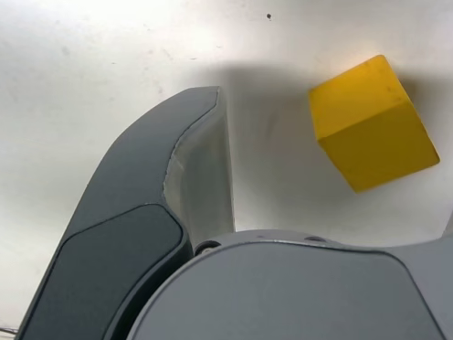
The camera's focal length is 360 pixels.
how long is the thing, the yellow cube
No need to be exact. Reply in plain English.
My estimate is 2 in.
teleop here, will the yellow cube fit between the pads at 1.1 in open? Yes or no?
No.
